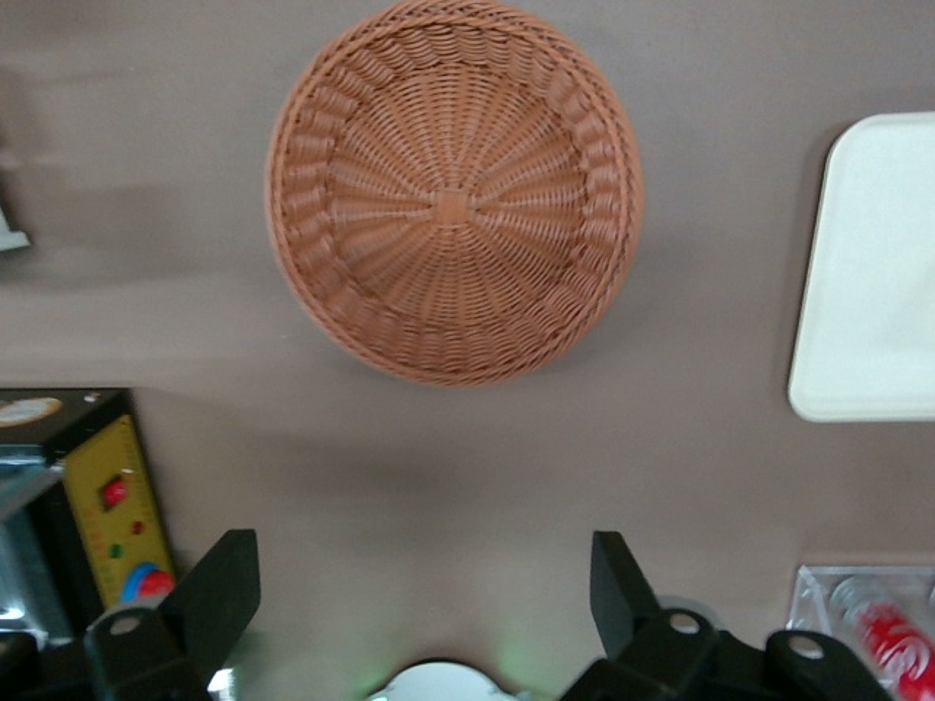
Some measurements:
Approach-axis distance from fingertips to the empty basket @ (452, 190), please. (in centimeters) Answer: Ignoring sideways offset, the empty basket @ (452, 190) is ahead of the fingertips along the gripper's axis by 33 centimeters.
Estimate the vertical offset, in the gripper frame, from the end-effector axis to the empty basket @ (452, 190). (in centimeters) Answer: In the gripper's own frame, the empty basket @ (452, 190)'s up/down displacement from the approach line is 14 centimeters up.
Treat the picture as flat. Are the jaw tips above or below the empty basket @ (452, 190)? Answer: In the picture, the jaw tips are below the empty basket @ (452, 190).
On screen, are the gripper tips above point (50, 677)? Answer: Yes.
